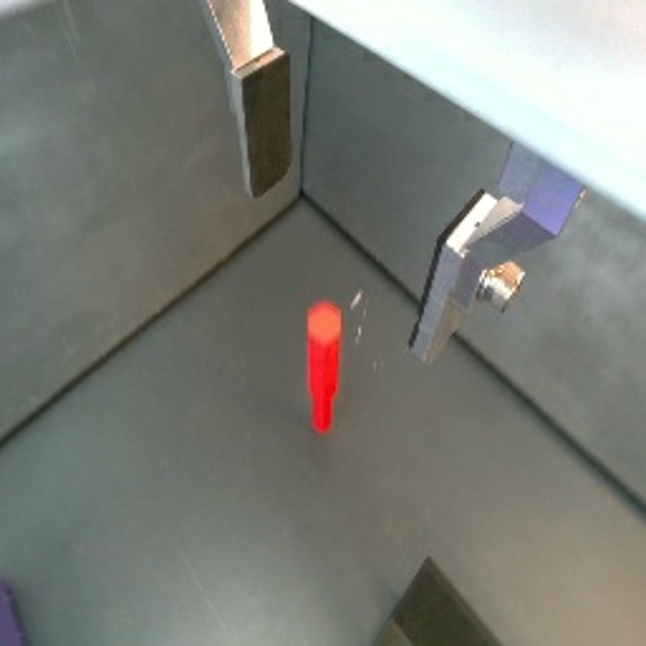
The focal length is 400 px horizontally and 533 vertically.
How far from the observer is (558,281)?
31.1 cm

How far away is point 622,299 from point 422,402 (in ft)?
0.51

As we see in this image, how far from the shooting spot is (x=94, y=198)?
33.1 centimetres

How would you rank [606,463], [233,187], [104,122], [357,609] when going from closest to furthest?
[357,609], [606,463], [104,122], [233,187]

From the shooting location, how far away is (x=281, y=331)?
0.36m

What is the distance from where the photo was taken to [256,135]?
0.14 meters

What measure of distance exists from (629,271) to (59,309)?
443mm

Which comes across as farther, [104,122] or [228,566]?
[104,122]

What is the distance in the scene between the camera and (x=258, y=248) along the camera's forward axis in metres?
0.41

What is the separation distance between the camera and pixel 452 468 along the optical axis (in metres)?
0.30

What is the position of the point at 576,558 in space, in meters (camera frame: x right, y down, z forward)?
(0.182, 0.122, 0.273)

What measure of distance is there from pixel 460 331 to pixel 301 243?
17.1 cm

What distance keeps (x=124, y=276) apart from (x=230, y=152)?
135 millimetres

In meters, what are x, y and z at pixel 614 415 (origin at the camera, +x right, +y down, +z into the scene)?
(0.224, 0.050, 0.293)

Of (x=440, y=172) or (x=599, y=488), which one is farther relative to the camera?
(x=440, y=172)

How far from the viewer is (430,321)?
135 mm

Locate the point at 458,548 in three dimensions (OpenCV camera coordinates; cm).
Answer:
(10.0, 11.8, 27.6)

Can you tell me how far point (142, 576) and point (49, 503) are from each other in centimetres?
8.7

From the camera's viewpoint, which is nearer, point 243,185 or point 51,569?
point 51,569

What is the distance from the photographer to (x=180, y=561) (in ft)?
0.89

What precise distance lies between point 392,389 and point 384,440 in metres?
0.04

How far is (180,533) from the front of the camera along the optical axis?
28.0 cm

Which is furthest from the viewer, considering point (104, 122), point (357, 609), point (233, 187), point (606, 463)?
point (233, 187)
